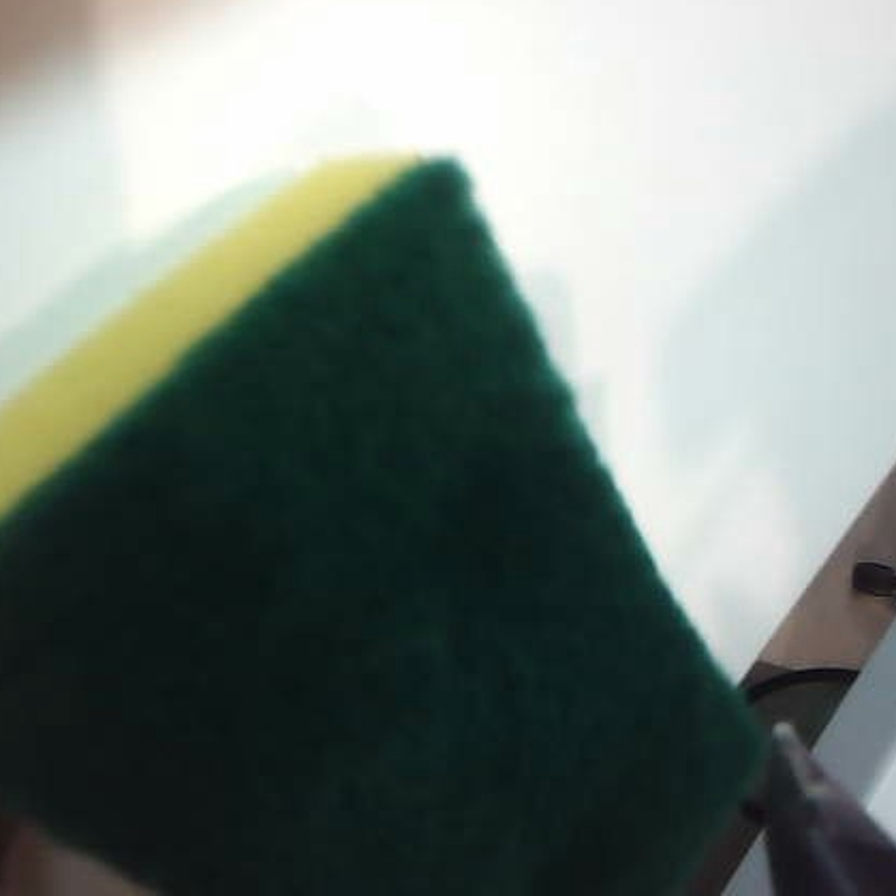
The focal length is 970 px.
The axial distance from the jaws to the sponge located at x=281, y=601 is 1 centimeter.
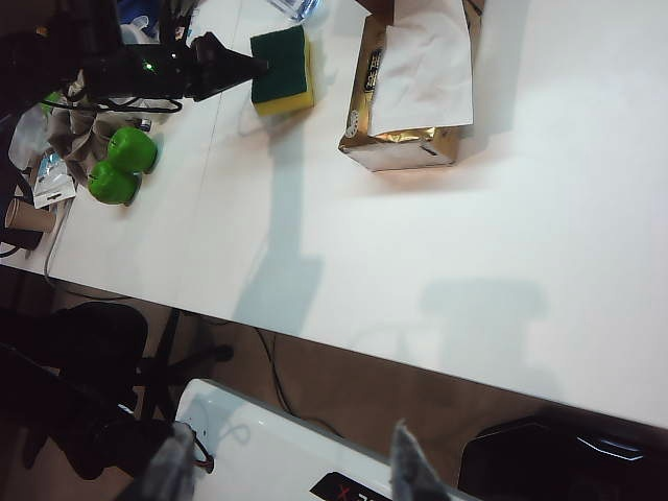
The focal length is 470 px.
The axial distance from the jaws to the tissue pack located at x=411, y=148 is 32 centimeters.
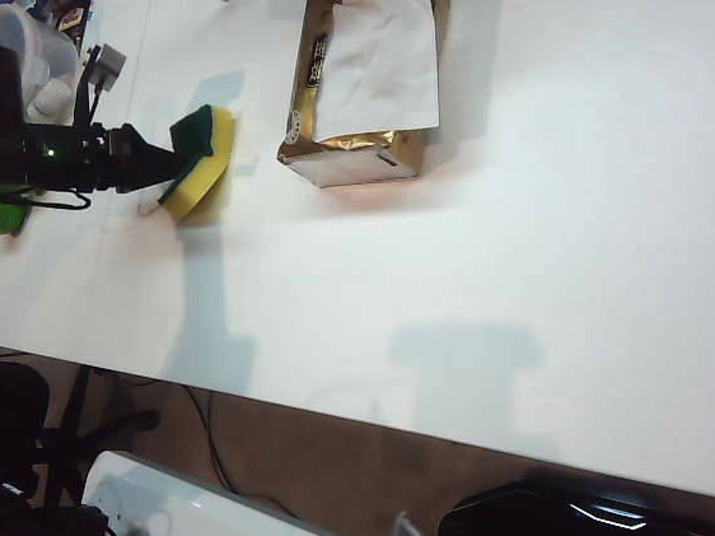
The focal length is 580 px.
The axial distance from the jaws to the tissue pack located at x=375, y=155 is 32 centimeters.
